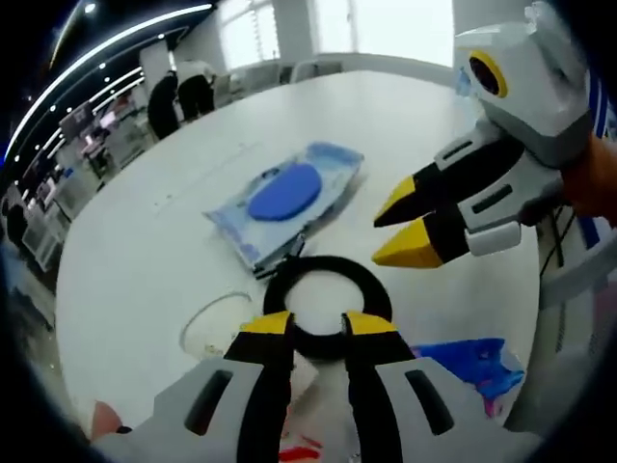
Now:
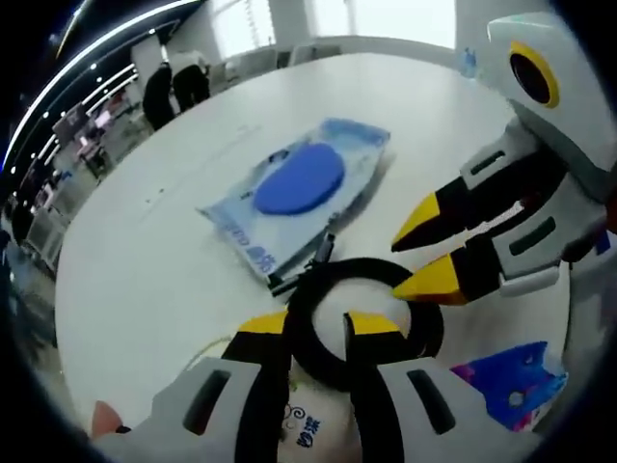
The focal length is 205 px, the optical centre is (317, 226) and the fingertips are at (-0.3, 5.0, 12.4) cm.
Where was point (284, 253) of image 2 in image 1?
[268, 249]
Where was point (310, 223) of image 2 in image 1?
[290, 228]
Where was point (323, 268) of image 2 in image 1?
[295, 260]
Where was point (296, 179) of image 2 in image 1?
[282, 192]
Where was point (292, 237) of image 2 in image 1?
[275, 238]
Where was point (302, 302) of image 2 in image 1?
[278, 285]
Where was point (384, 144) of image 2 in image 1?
[358, 164]
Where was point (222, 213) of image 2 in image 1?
[221, 217]
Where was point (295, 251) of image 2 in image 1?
[276, 248]
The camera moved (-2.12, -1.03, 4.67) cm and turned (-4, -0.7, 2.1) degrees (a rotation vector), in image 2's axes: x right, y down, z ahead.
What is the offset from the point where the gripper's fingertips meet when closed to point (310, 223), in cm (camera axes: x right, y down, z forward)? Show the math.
In image 1: (290, 228)
Lens distortion: small
Without the rotation = (290, 228) rotated by (4, 0.7, -2.1) degrees = (292, 215)
Shift in x = 292 − 310 = -18 px
Pixels from centre = 292 − 317 = -25 px
Depth = (focal length × move right − pixels from centre × move ahead) ÷ shift = (205 × (-2.12) − (-25) × 4.67) ÷ (-18) = (-434.6 − (-116.75)) ÷ (-18) = -317.85 ÷ (-18) = 17.7 cm
Right of the camera = (x − centre x) × depth ÷ focal length = (310 − 317) × 17.7 ÷ 205 = -0.6 cm
Down from the camera = (y − centre y) × depth ÷ focal length = (223 − 226) × 17.7 ÷ 205 = -0.3 cm
From the fingertips = (right, down, depth) − fingertips = (-0.6, -0.3, 17.7) − (-0.3, 5.0, 12.4) = (-0.3, -5.3, 5.3) cm
Would the fingertips close on that exact spot? no
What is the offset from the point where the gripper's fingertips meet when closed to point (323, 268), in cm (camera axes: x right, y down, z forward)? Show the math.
In image 1: (295, 260)
Lens distortion: small
Without the rotation = (295, 260) rotated by (4, 0.7, -2.1) degrees = (299, 246)
Shift in x = 299 − 323 = -24 px
Pixels from centre = 299 − 317 = -18 px
Depth = (focal length × move right − pixels from centre × move ahead) ÷ shift = (205 × (-2.12) − (-18) × 4.67) ÷ (-24) = (-434.6 − (-84.06)) ÷ (-24) = -350.54 ÷ (-24) = 14.6 cm
Right of the camera = (x − centre x) × depth ÷ focal length = (323 − 317) × 14.6 ÷ 205 = 0.4 cm
Down from the camera = (y − centre y) × depth ÷ focal length = (268 − 226) × 14.6 ÷ 205 = 3.0 cm
From the fingertips = (right, down, depth) − fingertips = (0.4, 3.0, 14.6) − (-0.3, 5.0, 12.4) = (0.7, -2.0, 2.2) cm
Would the fingertips close on that exact spot? no
